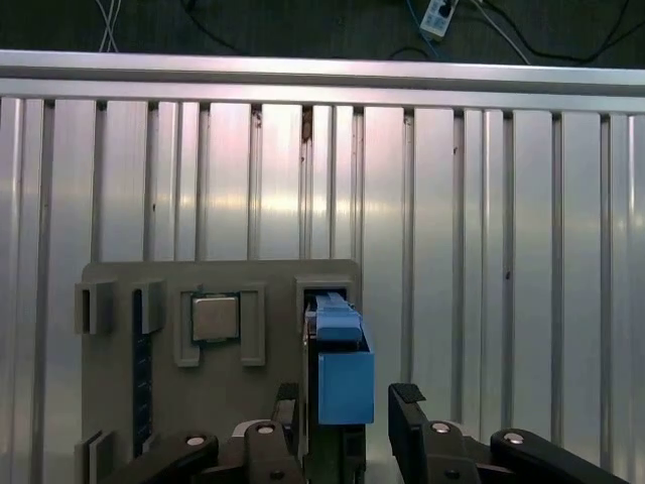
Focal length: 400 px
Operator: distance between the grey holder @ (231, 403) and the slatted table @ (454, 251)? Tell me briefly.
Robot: Close to 20.6 cm.
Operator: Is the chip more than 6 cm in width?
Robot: No
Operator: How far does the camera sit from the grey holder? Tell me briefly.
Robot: Estimated at 29.5 cm.
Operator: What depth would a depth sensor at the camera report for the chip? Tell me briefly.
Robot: Its depth is about 28.7 cm.
